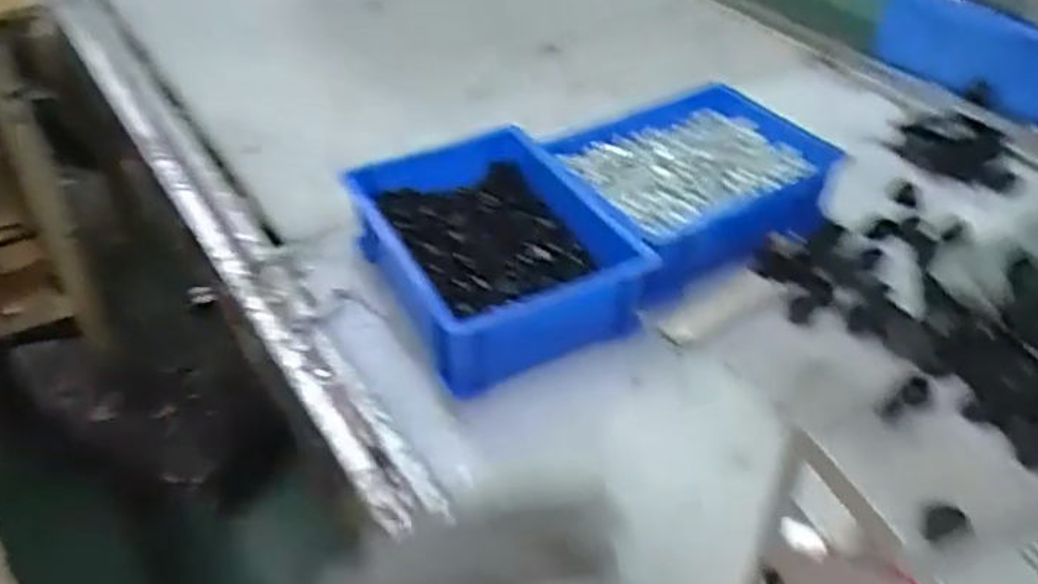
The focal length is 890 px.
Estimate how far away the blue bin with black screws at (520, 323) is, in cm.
61.9
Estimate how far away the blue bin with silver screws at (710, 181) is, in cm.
68.9
